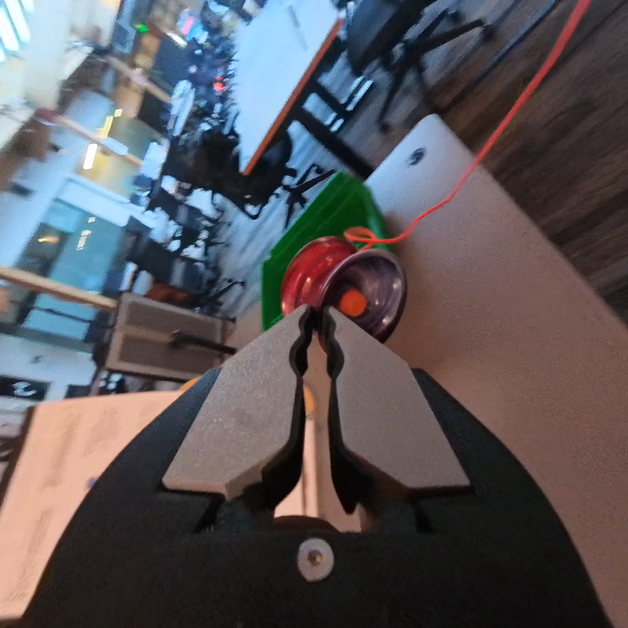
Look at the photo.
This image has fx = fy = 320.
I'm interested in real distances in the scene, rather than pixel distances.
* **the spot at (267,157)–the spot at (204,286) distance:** 1.35 meters
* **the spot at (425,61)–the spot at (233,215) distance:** 2.85 meters
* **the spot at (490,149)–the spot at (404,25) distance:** 0.72 meters
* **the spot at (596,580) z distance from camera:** 0.25 meters
